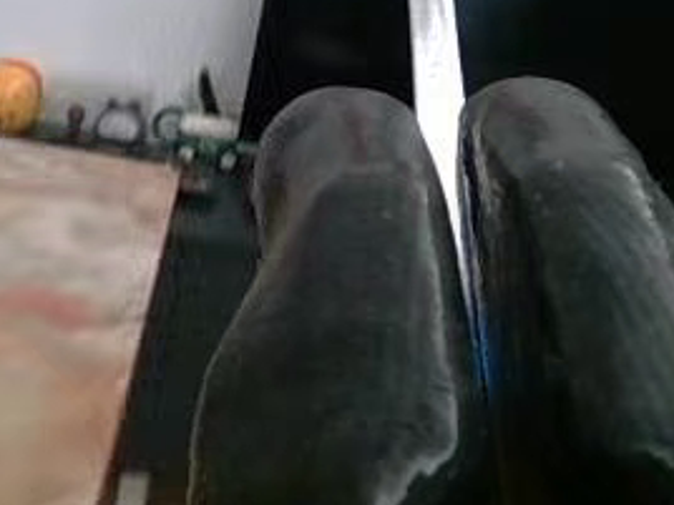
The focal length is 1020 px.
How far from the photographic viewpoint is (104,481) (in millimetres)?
413

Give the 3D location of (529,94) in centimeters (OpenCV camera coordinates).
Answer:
(1.7, -1.4, 9.0)

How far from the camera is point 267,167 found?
9.3 cm

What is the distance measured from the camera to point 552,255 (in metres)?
0.07

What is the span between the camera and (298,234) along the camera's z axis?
7.3 cm

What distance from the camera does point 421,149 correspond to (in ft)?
0.29

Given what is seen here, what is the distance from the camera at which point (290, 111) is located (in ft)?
0.32

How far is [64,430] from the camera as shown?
441mm

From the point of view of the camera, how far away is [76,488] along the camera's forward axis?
1.322 feet

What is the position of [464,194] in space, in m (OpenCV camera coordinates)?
(0.011, -0.005, 0.090)

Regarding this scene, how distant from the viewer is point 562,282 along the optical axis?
6.6cm
